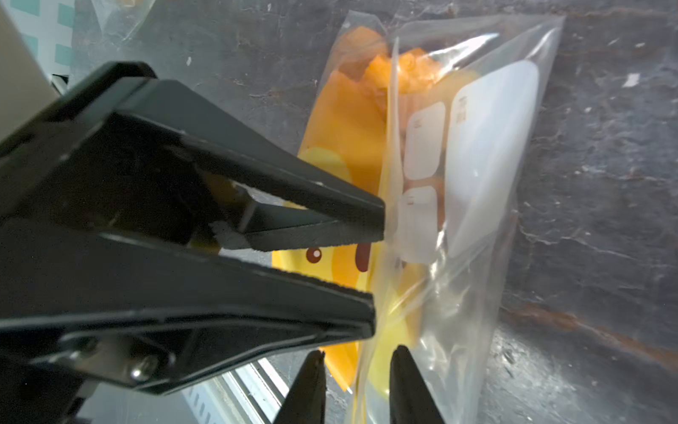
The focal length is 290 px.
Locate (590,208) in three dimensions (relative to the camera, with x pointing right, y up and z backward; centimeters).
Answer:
(9.9, 0.1, -10.6)

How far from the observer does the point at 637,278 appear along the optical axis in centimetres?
10.0

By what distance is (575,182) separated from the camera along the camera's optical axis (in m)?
0.11

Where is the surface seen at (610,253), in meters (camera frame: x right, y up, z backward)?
(0.104, -0.015, -0.103)

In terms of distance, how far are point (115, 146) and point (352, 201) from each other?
68mm

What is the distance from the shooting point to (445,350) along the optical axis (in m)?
0.14

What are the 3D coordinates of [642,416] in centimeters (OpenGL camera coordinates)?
(11.4, -7.1, -10.1)

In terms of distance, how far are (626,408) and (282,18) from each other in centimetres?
25.9

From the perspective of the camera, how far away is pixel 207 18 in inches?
9.62

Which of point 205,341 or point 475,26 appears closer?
point 205,341

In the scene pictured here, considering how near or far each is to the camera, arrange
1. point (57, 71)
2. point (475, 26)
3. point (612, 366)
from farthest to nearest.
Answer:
point (57, 71) > point (475, 26) > point (612, 366)

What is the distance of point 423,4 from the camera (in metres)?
0.14

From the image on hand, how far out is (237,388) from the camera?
0.25 m

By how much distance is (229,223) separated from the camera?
0.11m

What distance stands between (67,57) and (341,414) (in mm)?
684

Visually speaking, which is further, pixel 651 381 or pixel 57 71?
pixel 57 71

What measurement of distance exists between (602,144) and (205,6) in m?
0.29

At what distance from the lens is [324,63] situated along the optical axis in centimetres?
17.7

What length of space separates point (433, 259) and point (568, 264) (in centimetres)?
5.3

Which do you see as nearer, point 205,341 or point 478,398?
point 205,341

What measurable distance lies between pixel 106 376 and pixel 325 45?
0.575 ft

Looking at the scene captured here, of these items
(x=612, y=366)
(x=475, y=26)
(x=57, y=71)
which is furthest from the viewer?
(x=57, y=71)

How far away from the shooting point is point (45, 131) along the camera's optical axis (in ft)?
0.25
